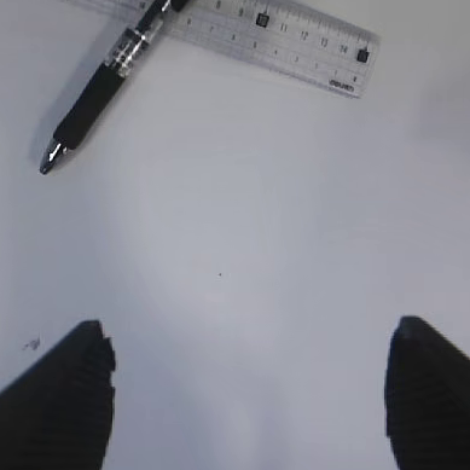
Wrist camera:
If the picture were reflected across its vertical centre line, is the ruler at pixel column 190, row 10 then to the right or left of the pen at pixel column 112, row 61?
Left.
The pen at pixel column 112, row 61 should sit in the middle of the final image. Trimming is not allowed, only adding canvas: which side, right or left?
Left.
